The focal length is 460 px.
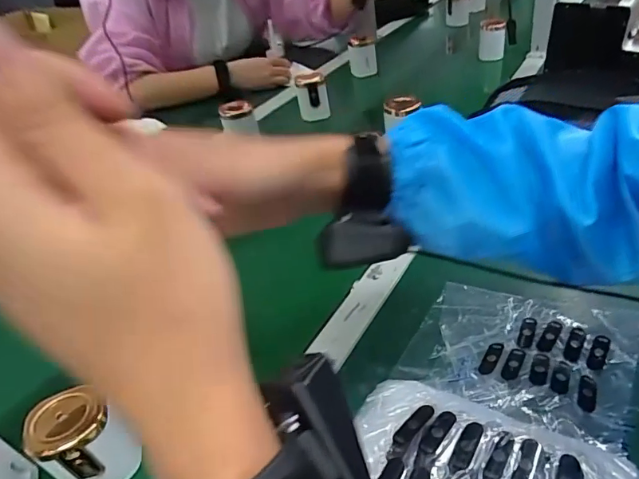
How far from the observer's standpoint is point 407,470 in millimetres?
305

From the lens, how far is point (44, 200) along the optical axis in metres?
0.15

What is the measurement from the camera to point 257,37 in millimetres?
1330

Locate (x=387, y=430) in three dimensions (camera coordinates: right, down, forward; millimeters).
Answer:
(53, 148, 341)

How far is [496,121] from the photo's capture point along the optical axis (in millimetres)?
338

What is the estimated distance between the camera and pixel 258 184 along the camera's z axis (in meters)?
0.28

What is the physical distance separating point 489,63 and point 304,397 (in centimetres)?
109.4

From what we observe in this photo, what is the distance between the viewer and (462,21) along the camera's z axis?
1351 mm

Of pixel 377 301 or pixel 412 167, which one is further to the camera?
pixel 377 301

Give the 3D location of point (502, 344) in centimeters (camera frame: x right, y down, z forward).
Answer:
(17.4, 10.0, 41.2)

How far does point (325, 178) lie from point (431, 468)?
0.695ft

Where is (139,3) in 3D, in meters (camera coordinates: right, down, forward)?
(-0.373, -0.499, 1.117)

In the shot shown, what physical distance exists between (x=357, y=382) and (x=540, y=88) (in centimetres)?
60.6

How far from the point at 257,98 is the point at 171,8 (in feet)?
0.88

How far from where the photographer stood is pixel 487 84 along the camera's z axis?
1101 millimetres

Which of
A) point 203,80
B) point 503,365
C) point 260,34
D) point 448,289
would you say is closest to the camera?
point 503,365

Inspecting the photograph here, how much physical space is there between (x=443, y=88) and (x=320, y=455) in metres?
1.07

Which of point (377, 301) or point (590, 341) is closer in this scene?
point (590, 341)

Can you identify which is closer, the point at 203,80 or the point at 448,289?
the point at 448,289

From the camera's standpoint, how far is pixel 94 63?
104.5 cm

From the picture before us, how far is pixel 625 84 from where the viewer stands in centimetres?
75.8

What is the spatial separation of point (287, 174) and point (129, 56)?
3.022ft

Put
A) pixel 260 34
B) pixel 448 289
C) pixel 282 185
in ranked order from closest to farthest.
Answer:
1. pixel 282 185
2. pixel 448 289
3. pixel 260 34
